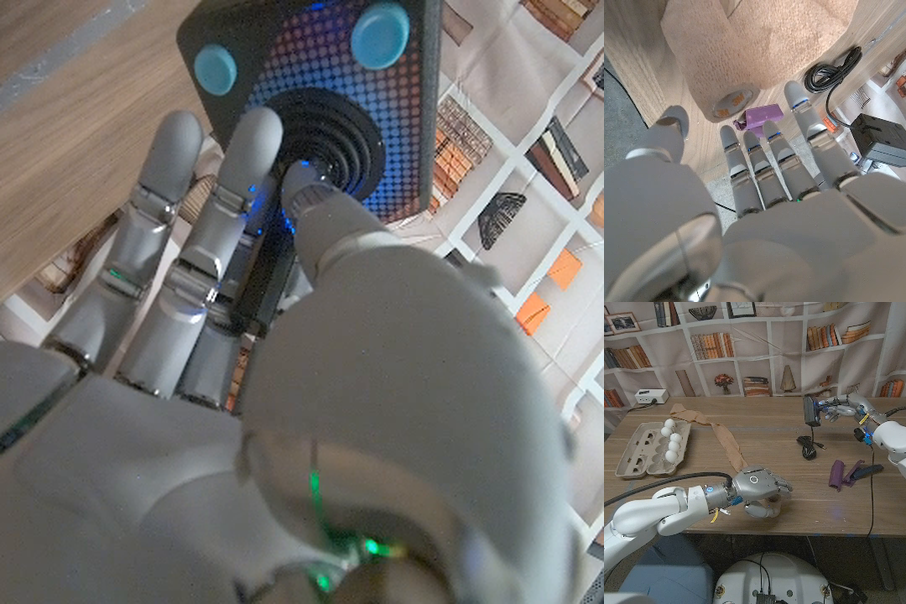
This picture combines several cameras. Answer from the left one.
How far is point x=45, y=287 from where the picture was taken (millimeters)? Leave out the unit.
450

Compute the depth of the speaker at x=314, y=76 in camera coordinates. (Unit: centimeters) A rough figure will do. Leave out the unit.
13

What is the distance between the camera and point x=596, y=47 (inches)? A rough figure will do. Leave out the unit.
30

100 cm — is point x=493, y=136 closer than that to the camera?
Yes

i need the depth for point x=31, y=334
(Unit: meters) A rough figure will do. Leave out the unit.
0.43

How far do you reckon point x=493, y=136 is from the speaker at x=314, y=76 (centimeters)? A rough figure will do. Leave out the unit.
66

